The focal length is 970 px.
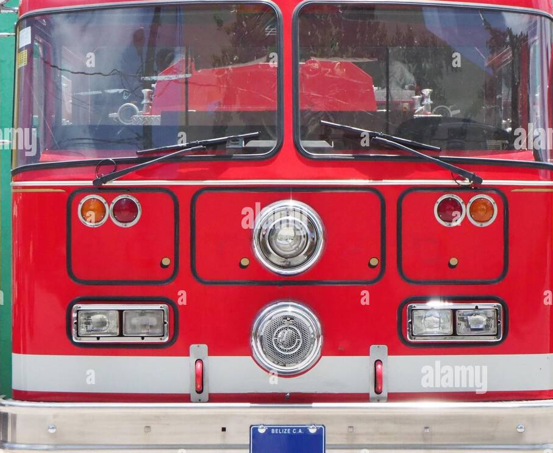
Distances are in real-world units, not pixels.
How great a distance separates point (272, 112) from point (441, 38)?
2.97 ft

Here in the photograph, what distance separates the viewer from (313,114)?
4670 millimetres

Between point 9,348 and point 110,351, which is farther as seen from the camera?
point 9,348

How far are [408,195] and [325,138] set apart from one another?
478mm

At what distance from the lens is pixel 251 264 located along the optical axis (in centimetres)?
456

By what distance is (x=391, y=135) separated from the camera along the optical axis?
4.67 meters

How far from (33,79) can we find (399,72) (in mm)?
1782

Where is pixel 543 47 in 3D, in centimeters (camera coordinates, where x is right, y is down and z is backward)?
(132, -88, -481)

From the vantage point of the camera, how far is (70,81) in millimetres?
4733

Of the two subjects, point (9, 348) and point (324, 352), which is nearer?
point (324, 352)

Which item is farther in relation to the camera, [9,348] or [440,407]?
[9,348]

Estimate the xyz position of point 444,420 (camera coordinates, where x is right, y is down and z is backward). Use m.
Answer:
(0.75, 0.87, -4.32)

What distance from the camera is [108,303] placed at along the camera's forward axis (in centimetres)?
456

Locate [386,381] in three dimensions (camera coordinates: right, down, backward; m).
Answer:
(0.51, 0.72, -4.51)

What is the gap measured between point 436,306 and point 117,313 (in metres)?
1.50

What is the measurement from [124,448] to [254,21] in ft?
6.91

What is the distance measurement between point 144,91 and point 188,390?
1449mm

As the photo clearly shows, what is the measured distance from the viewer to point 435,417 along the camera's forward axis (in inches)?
170

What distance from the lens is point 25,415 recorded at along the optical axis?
14.4 feet

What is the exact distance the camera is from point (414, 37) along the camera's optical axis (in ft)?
15.6

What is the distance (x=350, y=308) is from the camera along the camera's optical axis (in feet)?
14.9
